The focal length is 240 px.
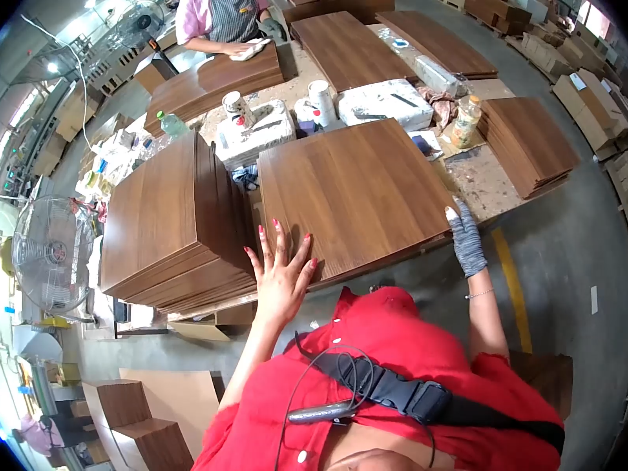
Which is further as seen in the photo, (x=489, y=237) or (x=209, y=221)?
(x=489, y=237)

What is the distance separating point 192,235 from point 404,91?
776 mm

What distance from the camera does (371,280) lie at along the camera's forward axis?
4.646 feet

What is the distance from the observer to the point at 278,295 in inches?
15.29

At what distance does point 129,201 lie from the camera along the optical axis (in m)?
0.47

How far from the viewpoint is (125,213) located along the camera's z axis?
45.3 cm

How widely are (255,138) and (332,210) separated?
0.43 meters

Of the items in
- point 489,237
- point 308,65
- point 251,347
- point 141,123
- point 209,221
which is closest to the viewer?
point 251,347

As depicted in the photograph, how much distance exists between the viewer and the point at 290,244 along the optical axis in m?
0.47

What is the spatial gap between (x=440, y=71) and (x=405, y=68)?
0.14 m

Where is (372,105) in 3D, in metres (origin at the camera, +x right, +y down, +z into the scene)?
(0.188, -0.421, 0.680)

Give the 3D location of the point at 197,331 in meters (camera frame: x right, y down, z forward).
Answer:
(-0.757, 0.623, 1.348)

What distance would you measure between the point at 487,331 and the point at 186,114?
135.4cm

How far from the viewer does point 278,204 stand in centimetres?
51.0

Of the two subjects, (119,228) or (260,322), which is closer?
(260,322)

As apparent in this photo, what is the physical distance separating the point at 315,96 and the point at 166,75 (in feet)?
8.14

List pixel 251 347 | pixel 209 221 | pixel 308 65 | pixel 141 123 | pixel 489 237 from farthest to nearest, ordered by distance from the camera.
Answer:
pixel 489 237
pixel 141 123
pixel 308 65
pixel 209 221
pixel 251 347

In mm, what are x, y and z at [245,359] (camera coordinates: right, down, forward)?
(-120, 216, 367)

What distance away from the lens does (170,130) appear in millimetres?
828

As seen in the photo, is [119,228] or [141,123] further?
[141,123]

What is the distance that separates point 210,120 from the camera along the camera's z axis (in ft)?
3.07

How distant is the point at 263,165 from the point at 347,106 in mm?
356

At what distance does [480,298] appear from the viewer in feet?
1.11
